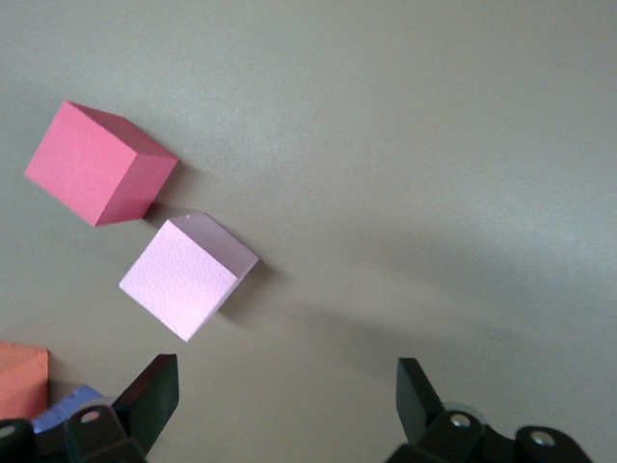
For the red block near [97, 162] to come early in a sideways sweep across the picture, which side should the sweep start on, left or right?
A) left
B) right
A
Which side, right or left, should the arm veer to avoid clipping the red block near [97, 162]?
A) right
B) left
A
